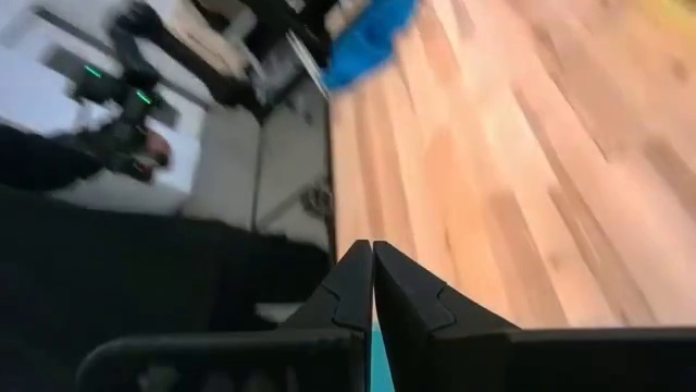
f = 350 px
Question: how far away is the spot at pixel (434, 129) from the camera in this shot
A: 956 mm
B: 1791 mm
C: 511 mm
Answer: C

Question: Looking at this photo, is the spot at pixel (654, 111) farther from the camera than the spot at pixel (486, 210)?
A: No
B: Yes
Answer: A

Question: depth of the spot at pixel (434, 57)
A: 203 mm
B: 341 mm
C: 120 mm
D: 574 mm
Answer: D

